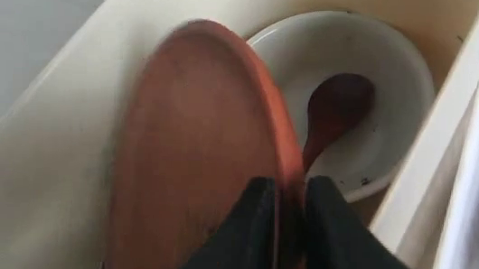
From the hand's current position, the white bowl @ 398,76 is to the right.
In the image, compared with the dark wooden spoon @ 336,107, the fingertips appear lower.
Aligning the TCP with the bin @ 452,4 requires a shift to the right.
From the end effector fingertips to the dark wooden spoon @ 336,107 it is 16.1 cm.
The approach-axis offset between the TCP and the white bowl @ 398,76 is 15.0 cm.
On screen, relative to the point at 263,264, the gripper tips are higher.
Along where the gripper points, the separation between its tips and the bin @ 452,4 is 11.5 cm.
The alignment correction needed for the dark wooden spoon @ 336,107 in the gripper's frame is 3.1 cm right and 3.6 cm down.
